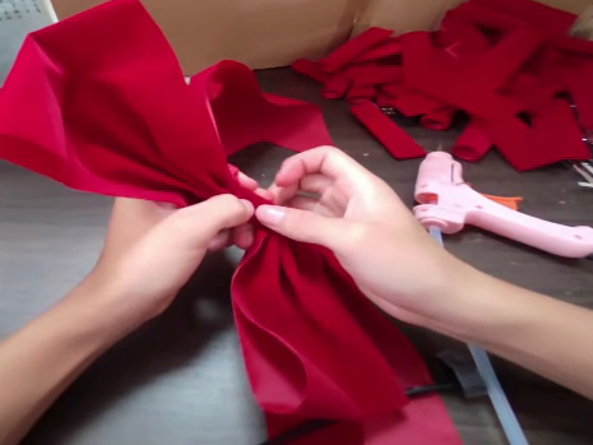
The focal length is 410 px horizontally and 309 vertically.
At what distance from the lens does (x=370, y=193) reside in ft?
0.790

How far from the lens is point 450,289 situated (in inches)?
8.87

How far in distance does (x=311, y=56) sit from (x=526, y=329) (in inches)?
17.58

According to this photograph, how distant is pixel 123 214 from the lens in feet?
0.697

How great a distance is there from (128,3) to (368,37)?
1.296ft

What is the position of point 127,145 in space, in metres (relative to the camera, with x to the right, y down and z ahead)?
(-0.083, -0.049, 0.192)

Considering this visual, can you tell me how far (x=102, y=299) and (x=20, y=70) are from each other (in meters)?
0.144

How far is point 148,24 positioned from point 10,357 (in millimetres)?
215

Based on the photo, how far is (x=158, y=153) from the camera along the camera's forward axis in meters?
0.199

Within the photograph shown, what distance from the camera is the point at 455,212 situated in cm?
35.2

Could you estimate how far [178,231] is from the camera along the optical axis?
0.199m

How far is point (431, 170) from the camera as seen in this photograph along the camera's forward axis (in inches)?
15.04

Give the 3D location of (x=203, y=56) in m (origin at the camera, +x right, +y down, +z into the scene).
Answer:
(-0.106, -0.267, 0.459)

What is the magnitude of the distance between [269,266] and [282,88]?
14.09 inches

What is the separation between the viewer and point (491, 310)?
0.231 metres

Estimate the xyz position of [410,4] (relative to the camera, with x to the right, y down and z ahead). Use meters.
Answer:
(0.141, -0.339, 0.477)

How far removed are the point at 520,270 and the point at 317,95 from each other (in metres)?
0.293

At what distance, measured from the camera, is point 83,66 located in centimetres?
16.2
